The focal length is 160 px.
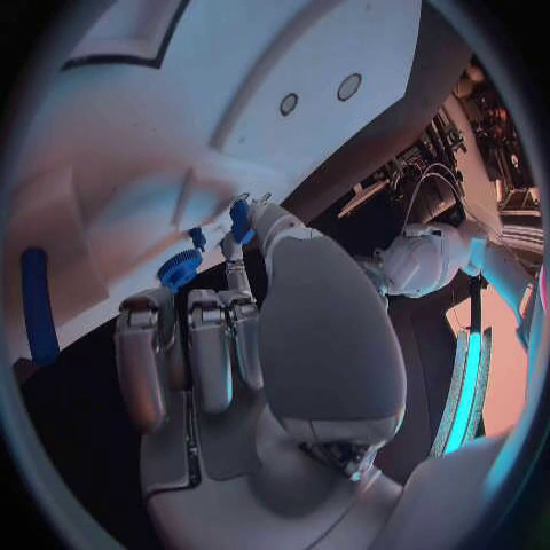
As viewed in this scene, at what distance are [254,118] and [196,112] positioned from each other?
3.3 cm

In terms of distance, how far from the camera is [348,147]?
16.9cm

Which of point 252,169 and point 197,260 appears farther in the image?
point 197,260

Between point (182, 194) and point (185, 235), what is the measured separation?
0.058m

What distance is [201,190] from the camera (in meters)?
0.098

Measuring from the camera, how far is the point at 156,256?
0.134 metres

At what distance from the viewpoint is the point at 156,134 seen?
46 mm

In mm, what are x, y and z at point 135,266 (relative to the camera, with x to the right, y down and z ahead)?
(-134, -6, 118)

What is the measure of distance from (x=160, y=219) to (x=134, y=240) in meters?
0.026

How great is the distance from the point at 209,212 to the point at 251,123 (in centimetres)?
7.7

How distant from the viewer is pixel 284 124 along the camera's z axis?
0.278 feet

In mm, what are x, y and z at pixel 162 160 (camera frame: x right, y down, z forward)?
(-57, -48, 60)

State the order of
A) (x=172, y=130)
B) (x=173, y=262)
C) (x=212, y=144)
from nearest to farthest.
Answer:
(x=172, y=130)
(x=212, y=144)
(x=173, y=262)

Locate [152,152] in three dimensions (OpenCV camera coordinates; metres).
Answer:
(-0.057, -0.047, 0.053)

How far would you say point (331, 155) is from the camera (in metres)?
0.171

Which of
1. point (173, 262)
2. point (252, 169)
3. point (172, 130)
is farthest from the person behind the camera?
point (173, 262)

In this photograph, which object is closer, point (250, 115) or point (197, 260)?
point (250, 115)

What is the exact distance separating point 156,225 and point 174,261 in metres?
0.071

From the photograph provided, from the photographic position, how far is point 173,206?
9.7cm

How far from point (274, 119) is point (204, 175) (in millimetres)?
54

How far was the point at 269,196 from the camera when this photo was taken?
0.584ft

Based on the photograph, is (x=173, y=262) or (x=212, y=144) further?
(x=173, y=262)

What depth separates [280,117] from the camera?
7.7 cm
